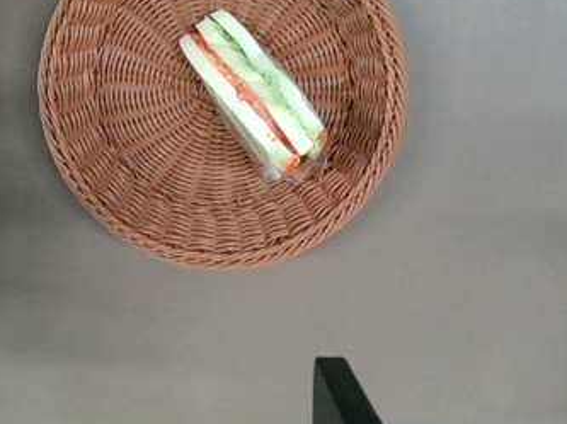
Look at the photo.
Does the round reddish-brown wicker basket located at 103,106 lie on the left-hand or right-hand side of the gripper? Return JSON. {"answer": "left"}
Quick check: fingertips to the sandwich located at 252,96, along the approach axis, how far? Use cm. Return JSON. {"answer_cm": 32.5}
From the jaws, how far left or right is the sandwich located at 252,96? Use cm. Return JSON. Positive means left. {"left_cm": -4.6}
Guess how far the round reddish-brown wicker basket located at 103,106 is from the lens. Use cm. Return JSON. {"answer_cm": 57.5}
